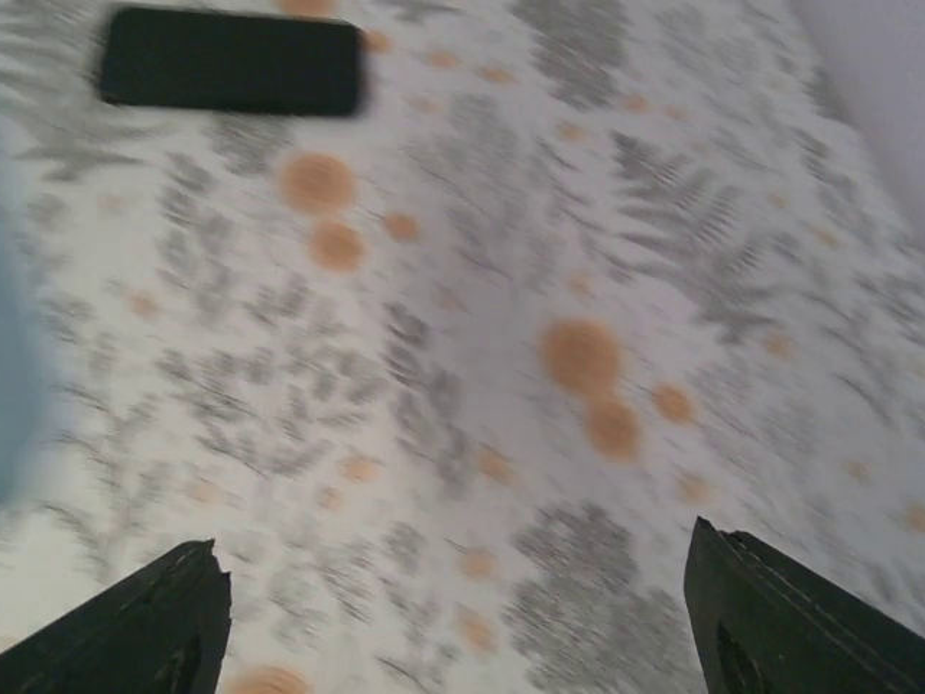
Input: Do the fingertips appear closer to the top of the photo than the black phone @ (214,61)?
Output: No.
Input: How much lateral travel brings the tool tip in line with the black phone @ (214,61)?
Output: Left: 15.0 cm.
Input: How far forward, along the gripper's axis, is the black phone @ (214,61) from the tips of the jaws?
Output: ~31.6 cm.
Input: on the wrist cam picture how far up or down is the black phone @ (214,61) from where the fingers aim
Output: Up: 7.1 cm.
